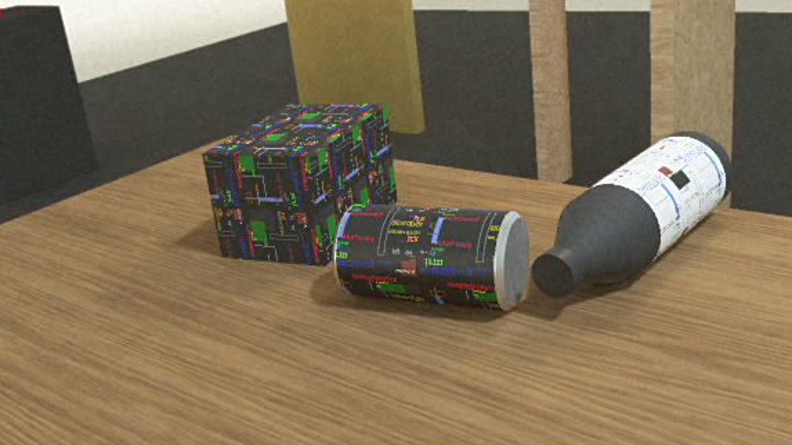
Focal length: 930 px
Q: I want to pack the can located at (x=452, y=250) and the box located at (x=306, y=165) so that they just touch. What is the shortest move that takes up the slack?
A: Around 4.4 cm
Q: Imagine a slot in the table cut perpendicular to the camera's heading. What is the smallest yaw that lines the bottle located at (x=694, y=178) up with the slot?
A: Around 51°
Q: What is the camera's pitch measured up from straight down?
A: Around 69°
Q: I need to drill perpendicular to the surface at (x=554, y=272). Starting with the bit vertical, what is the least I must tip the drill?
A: Around 90°
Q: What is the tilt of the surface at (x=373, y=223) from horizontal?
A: Around 29°
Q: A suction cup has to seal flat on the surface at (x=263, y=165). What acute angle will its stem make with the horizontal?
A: Around 0°
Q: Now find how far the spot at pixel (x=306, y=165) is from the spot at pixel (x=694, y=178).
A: Around 27.9 cm
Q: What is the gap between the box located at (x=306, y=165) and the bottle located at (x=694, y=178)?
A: Around 17.8 cm
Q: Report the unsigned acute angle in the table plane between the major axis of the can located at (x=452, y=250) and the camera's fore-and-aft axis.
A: Around 64°
